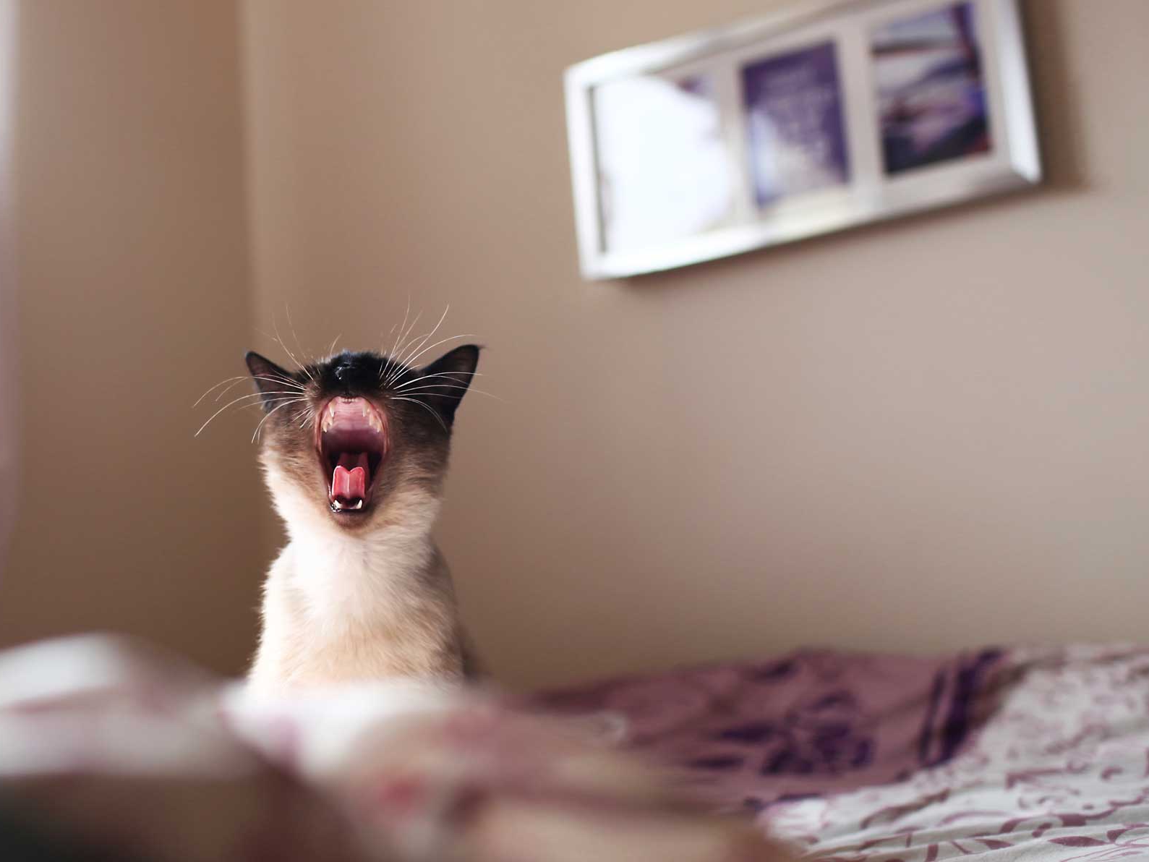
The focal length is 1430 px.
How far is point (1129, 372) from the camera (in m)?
1.228
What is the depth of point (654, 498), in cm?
144.1
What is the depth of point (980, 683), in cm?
107.5
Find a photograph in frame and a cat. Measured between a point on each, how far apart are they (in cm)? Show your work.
Photograph in frame: pixel (795, 124), depth ≈ 135.9 cm
Cat: pixel (361, 518), depth ≈ 72.4 cm
Difference in the image plane ≈ 48.3 cm
Depth difference = 135.9 - 72.4 = 63.5 cm
Total distance = √(difference in the image plane² + depth difference²) = √(48.3² + 63.5²) = 79.8 cm
